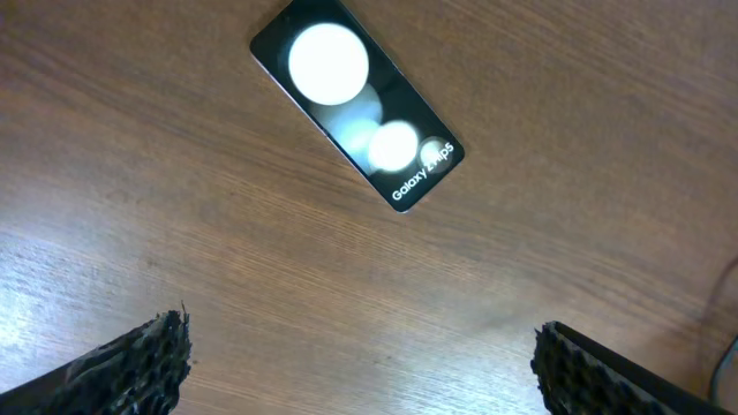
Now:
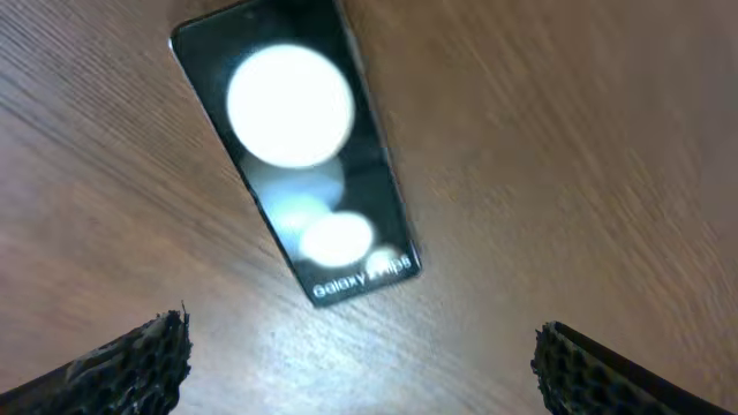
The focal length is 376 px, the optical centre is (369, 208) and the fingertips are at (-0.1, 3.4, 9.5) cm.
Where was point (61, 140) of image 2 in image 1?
[204, 142]
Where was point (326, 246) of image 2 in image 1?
[387, 154]
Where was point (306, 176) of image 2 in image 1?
[354, 104]
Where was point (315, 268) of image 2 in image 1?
[386, 176]
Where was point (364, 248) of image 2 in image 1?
[415, 146]
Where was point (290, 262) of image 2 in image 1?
[367, 177]
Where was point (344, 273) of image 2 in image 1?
[409, 173]
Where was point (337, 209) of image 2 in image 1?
[383, 122]
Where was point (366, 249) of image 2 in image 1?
[416, 147]
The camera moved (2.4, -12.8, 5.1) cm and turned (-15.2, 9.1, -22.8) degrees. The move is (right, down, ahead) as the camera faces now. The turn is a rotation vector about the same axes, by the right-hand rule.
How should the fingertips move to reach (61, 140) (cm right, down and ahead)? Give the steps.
In image 1: (204, 142)
Lens distortion: small
Without the rotation = (204, 142) rotated by (15.2, -9.1, 22.8) degrees = (173, -65)
Parallax in y = -65 − 140 = -205 px
Pixels from centre = -65 − 208 = -273 px
Depth = (focal length × move down − pixels from centre × move ahead) ÷ parallax = (376 × (-12.8) − (-273) × 5.1) ÷ (-205) = (-4812.8 − (-1392.3)) ÷ (-205) = -3420.5 ÷ (-205) = 16.7 cm
Right of the camera ≈ -13.9 cm
Down from the camera ≈ -3.1 cm
From the fingertips = (right, down, depth) − fingertips = (-13.9, -3.1, 16.7) − (-0.1, 3.4, 9.5) = (-13.8, -6.5, 7.2) cm
Would the fingertips close on that exact spot? no
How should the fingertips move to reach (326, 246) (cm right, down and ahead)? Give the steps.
In image 1: (387, 154)
Lens distortion: small
Without the rotation = (387, 154) rotated by (15.2, -9.1, 22.8) degrees = (369, 48)
Parallax in y = 48 − 246 = -198 px
Pixels from centre = 48 − 208 = -160 px
Depth = (focal length × move down − pixels from centre × move ahead) ÷ parallax = (376 × (-12.8) − (-160) × 5.1) ÷ (-198) = (-4812.8 − (-816)) ÷ (-198) = -3996.8 ÷ (-198) = 20.2 cm
Right of the camera = (x − centre x) × depth ÷ focal length = (326 − 369) × 20.2 ÷ 376 = -2.3 cm
Down from the camera = (y − centre y) × depth ÷ focal length = (246 − 208) × 20.2 ÷ 376 = 2.0 cm
From the fingertips = (right, down, depth) − fingertips = (-2.3, 2.0, 20.2) − (-0.1, 3.4, 9.5) = (-2.2, -1.4, 10.7) cm
Would the fingertips close on that exact spot? no
